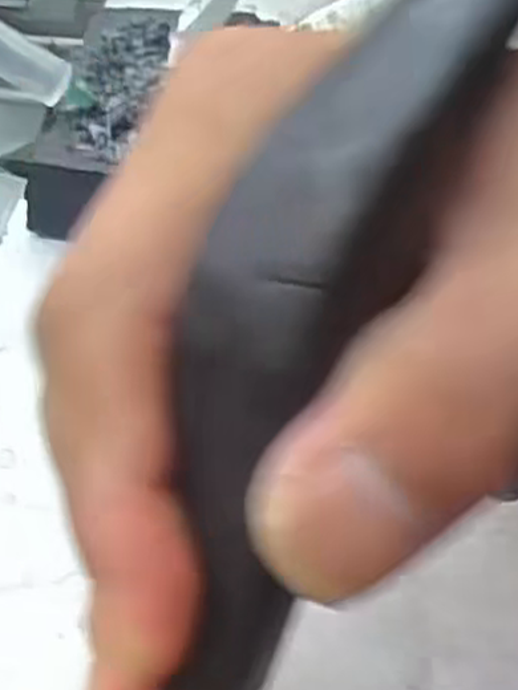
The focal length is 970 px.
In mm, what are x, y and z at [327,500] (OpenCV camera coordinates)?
(8, 18, 110)

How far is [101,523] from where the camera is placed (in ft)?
0.40

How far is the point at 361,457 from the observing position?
0.366 feet

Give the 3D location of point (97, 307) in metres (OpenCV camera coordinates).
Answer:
(-0.021, -0.005, 0.128)

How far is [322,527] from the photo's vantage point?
109 millimetres

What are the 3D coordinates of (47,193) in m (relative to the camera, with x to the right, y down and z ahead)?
(-0.078, -0.055, 0.358)

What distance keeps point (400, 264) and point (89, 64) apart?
306mm

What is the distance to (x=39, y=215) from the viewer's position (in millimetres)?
366

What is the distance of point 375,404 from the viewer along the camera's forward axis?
113 millimetres

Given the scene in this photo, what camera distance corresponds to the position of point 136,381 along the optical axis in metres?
0.12

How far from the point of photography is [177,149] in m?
0.14

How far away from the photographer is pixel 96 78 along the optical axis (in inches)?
15.44

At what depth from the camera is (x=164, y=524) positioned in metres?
0.12
